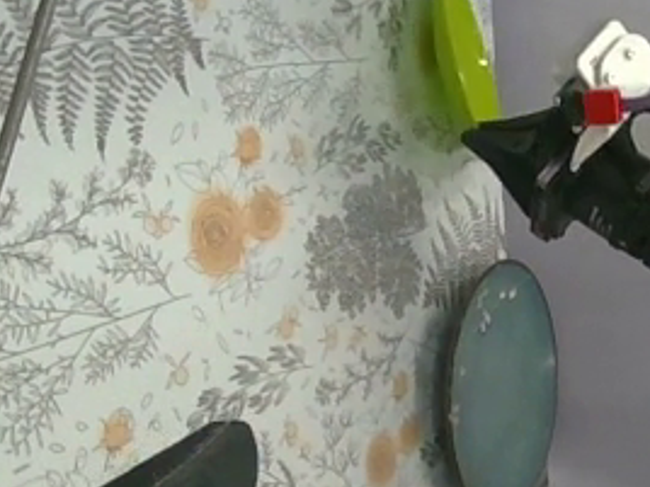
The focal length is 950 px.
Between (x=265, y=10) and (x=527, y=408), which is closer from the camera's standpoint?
(x=265, y=10)

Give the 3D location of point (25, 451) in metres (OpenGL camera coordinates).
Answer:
(-0.123, -0.088, -0.414)

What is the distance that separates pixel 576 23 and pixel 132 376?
0.53 meters

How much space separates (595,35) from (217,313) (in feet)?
0.82

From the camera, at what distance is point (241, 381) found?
52.8 centimetres

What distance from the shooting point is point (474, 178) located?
2.533 feet

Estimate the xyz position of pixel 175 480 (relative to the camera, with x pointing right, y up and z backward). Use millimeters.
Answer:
(-18, -28, -116)

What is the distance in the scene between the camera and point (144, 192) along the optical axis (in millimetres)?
475

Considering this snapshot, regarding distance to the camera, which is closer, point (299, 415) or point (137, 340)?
point (137, 340)

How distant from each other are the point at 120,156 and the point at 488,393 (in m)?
0.41

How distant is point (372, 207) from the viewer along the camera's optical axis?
0.64 meters

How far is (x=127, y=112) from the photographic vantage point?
0.47 metres

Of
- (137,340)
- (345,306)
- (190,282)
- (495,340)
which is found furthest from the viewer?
(495,340)

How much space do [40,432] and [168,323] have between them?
0.288 ft

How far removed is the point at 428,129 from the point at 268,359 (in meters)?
0.24

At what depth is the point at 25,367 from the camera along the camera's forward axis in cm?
41.6

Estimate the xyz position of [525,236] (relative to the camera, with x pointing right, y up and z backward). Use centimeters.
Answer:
(18.1, 0.7, -85.0)

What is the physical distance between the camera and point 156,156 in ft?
1.59

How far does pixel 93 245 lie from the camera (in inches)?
17.64

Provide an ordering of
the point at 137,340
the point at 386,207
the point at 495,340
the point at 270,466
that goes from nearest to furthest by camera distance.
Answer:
the point at 137,340 < the point at 270,466 < the point at 386,207 < the point at 495,340

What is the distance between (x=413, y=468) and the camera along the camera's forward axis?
2.235ft

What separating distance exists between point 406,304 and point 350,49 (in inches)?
7.07

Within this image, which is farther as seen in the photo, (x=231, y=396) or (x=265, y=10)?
(x=265, y=10)
